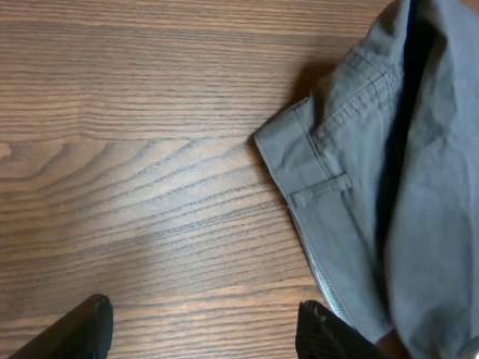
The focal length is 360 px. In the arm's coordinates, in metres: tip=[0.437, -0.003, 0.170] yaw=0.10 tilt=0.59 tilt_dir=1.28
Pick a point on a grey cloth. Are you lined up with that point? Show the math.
Grey cloth: pixel (413, 257)
Spot straight below the gripper: (146, 252)
Offset right in the image: about 0.201 m
Offset up in the image: about -0.002 m
Image right, in the arm's axes = (cos(yaw), sin(yaw)) = (cos(0.10), sin(0.10)) = (0.995, 0.100)
Image up, in the arm's axes = (-sin(yaw), cos(yaw)) = (-0.100, 0.995)
Move = offset right * image right + offset up * image up = 0.201 * (0.995, 0.100) + (-0.002) * (-0.100, 0.995) = (0.200, 0.018) m
Target = tip + move = (0.437, -0.003) + (0.200, 0.018) = (0.637, 0.015) m
Length of the move = sqrt(0.200^2 + 0.018^2) = 0.201 m
Lined up (within 0.02 m)? 0.201 >= 0.02, so no
